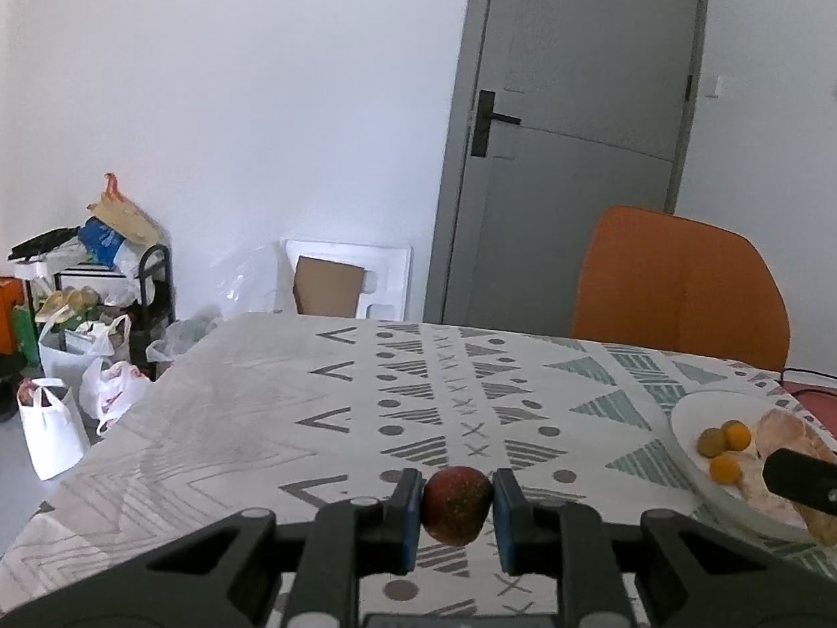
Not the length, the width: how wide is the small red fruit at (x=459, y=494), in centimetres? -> 1.9 centimetres.
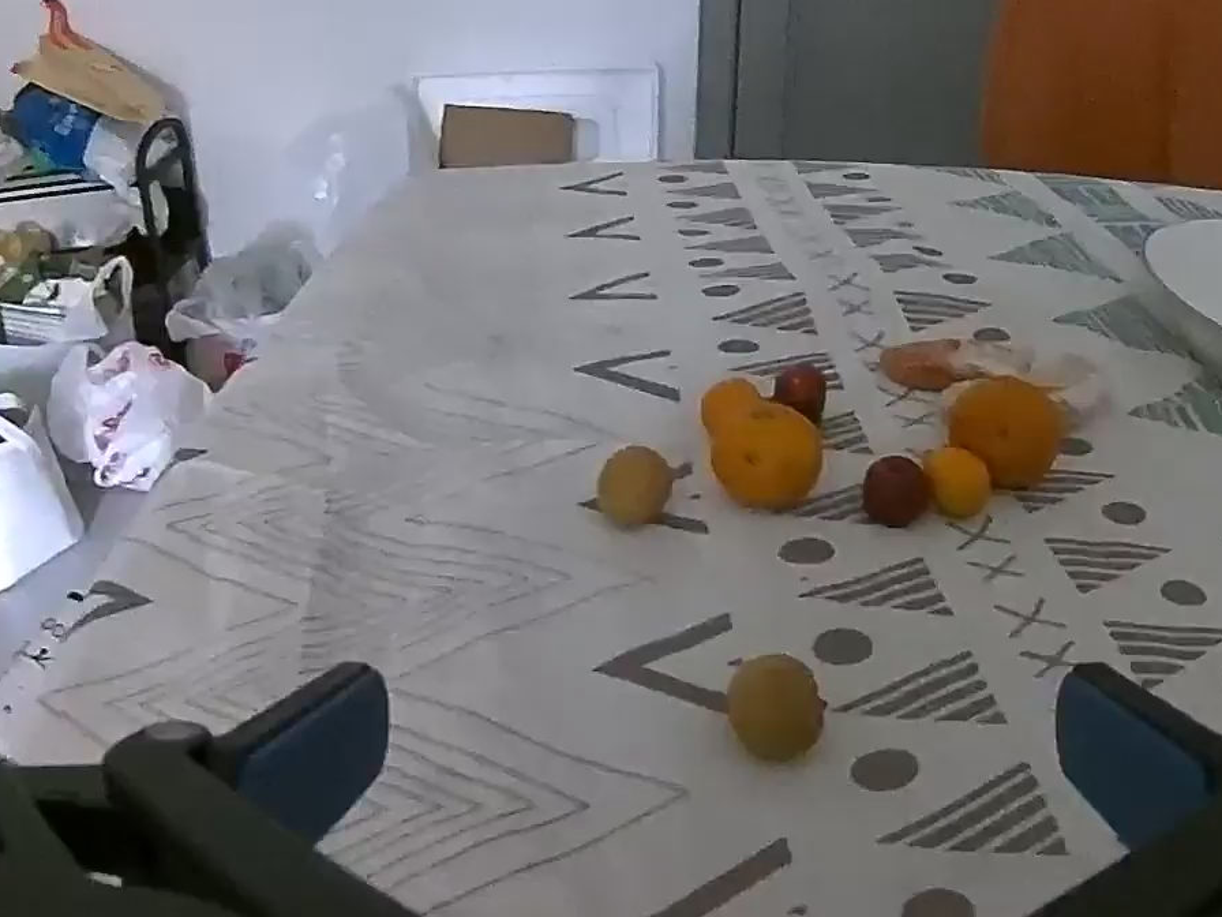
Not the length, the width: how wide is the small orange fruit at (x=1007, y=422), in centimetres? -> 4.4 centimetres.
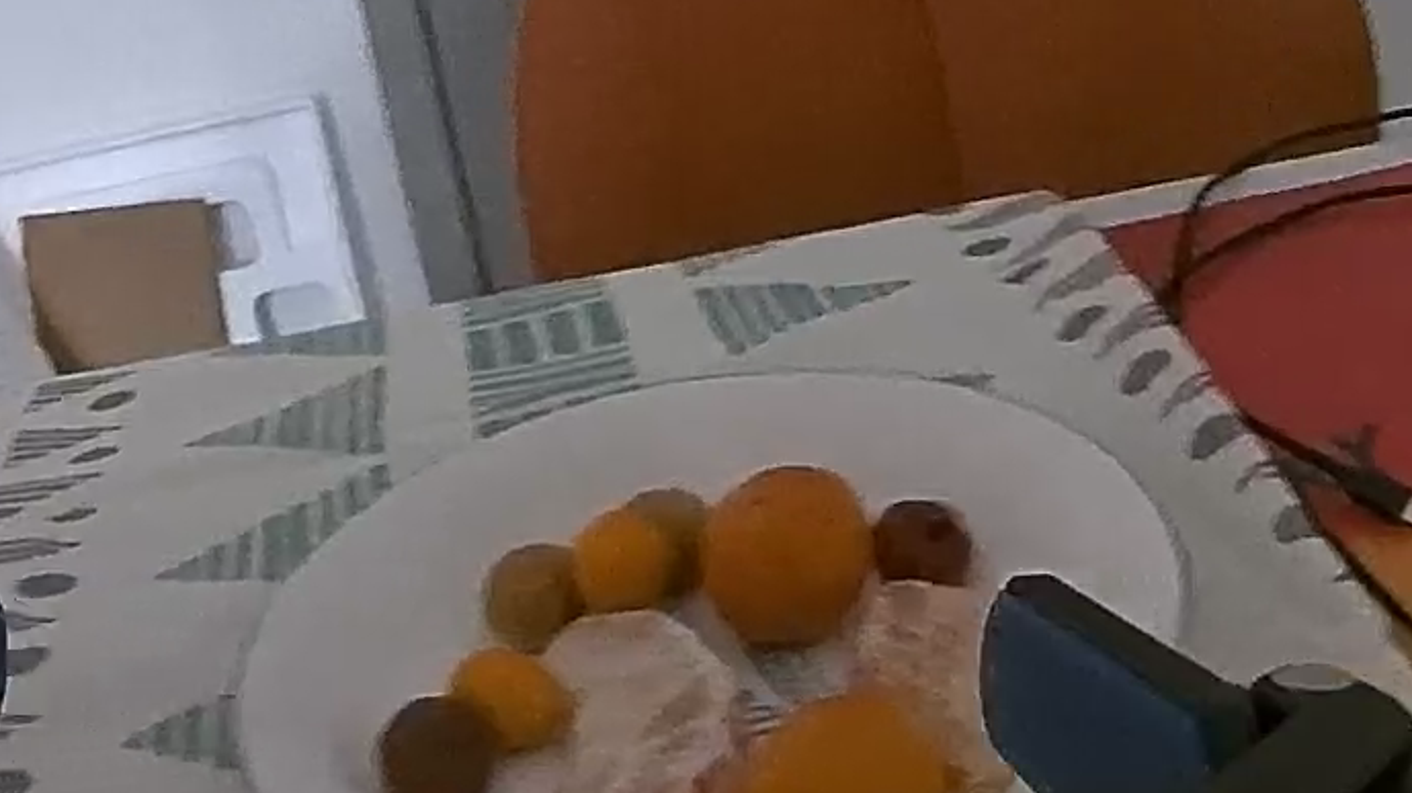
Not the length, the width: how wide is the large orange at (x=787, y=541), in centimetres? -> 3.9 centimetres.
